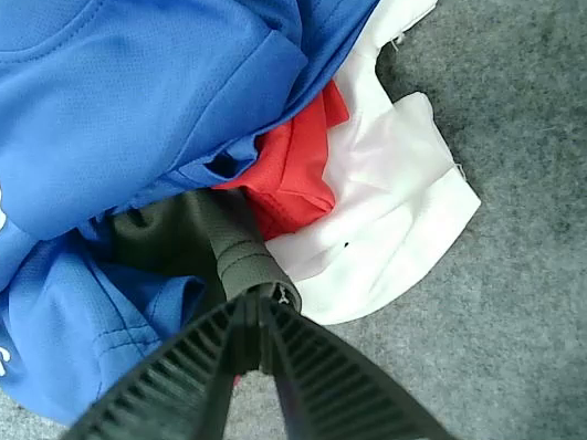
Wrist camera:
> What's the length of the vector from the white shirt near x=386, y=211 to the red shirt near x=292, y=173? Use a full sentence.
The Euclidean distance from the white shirt near x=386, y=211 to the red shirt near x=292, y=173 measures 4.2 cm.
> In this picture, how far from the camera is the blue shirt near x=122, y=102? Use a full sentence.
The blue shirt near x=122, y=102 is at a depth of 16.5 cm.
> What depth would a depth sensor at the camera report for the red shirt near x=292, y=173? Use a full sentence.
The red shirt near x=292, y=173 is at a depth of 18.3 cm.
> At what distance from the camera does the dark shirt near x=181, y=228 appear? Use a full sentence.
Relative to the camera, the dark shirt near x=181, y=228 sits at a depth of 20.6 cm.
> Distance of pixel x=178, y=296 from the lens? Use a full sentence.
The range from the camera to pixel x=178, y=296 is 18.9 cm.
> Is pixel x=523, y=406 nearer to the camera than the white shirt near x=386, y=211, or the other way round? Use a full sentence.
Of the white shirt near x=386, y=211 and pixel x=523, y=406, the one in front from the camera's view is the white shirt near x=386, y=211.
